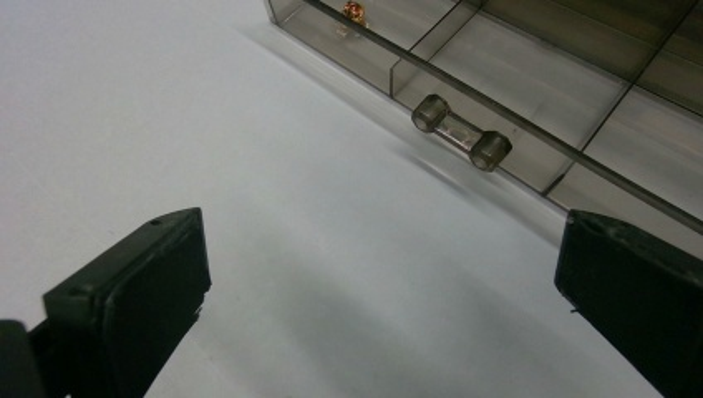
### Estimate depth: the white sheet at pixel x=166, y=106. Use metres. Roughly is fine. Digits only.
0.16

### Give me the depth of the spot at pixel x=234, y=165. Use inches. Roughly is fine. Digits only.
6

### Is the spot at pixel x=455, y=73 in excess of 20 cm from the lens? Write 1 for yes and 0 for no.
0

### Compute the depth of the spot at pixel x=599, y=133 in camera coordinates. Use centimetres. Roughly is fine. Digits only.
14

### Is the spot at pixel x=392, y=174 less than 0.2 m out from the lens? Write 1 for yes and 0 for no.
1

